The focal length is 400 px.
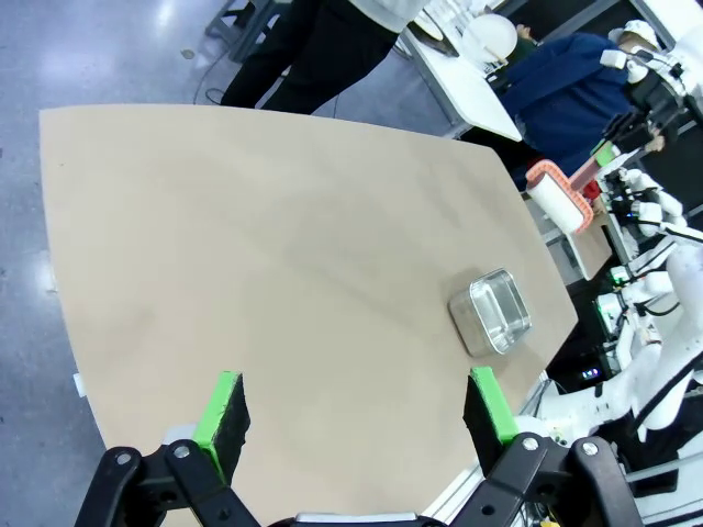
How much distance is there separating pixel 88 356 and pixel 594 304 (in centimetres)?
209.6

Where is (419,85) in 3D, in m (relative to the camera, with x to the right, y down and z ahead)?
(0.596, -1.593, 3.151)

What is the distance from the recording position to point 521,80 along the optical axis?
5.504 ft

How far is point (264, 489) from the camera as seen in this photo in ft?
1.087

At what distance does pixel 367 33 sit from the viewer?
0.920 m

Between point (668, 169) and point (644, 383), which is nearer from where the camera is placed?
point (644, 383)

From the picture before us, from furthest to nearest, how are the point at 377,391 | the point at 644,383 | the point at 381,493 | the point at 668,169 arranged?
the point at 668,169 → the point at 644,383 → the point at 377,391 → the point at 381,493

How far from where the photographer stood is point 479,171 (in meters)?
0.993

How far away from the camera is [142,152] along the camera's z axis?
15.46 inches

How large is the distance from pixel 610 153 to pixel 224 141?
22.18 inches

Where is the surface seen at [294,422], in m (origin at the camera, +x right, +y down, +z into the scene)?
(-0.056, 0.156, 0.385)

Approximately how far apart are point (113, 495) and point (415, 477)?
1.473 feet

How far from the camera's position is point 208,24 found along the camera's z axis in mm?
1782

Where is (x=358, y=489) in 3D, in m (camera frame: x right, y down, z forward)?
(0.010, 0.241, 0.393)

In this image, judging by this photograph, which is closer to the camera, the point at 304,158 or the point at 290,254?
the point at 290,254

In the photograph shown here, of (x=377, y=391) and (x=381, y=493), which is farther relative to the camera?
(x=377, y=391)

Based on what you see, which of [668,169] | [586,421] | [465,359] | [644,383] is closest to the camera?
[465,359]

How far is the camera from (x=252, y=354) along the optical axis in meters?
0.388

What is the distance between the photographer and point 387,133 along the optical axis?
29.76 inches

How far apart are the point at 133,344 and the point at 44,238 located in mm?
978

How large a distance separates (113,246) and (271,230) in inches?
7.53

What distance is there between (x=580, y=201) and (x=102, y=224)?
66.0 cm

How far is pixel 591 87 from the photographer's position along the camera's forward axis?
1456 mm
